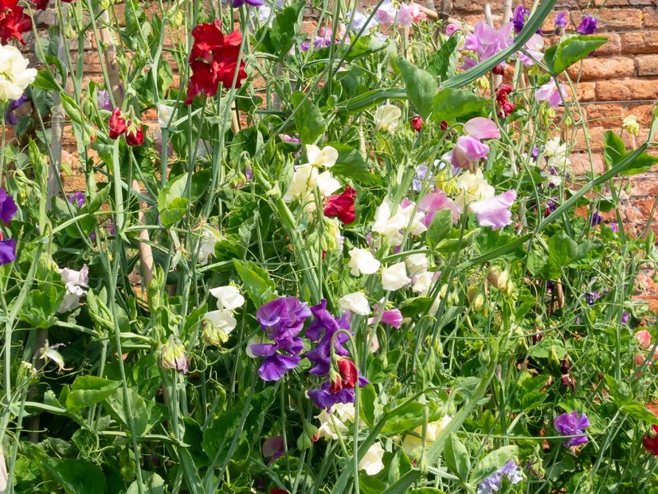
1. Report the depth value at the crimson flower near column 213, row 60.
Depth: 1.34 m.
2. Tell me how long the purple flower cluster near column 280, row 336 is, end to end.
around 0.07 m
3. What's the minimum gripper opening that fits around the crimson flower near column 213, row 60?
Roughly 0.05 m.
